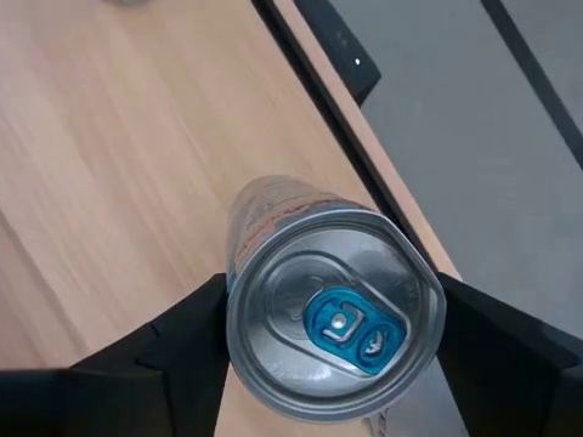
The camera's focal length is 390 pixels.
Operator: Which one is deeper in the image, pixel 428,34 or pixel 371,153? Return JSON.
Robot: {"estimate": "pixel 428,34"}
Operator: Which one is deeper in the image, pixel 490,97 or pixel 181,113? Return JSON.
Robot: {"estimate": "pixel 490,97"}
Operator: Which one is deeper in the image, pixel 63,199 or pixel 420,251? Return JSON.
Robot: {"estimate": "pixel 420,251"}
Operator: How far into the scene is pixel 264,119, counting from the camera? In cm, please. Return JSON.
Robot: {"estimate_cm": 26.1}
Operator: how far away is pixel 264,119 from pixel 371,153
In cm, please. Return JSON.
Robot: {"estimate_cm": 8.7}
